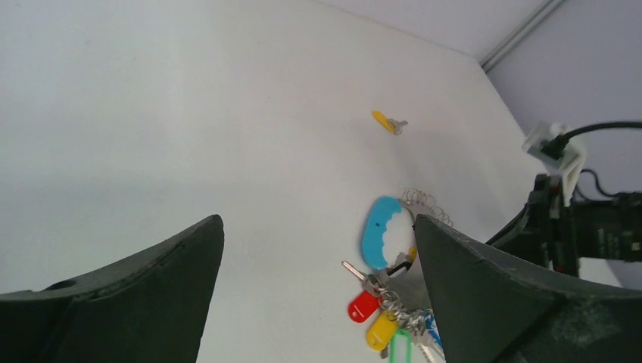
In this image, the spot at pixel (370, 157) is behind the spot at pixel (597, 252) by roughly 173mm.
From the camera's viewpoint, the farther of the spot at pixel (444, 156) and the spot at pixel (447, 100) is the spot at pixel (447, 100).
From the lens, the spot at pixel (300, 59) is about 512mm away.
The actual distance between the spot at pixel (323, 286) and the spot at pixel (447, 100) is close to 507mm.
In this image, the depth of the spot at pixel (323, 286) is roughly 333mm.
